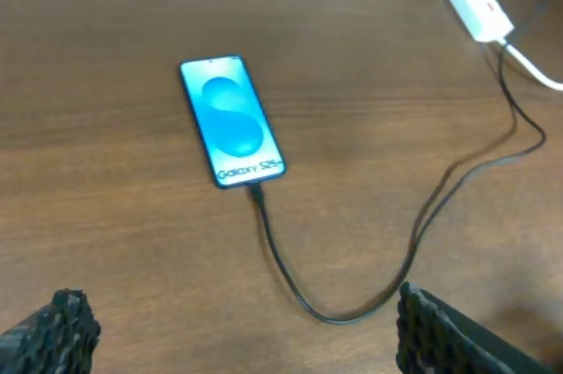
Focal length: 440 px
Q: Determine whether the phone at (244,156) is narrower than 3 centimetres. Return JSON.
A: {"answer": false}
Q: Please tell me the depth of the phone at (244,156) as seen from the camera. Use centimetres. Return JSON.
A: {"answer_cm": 44.6}
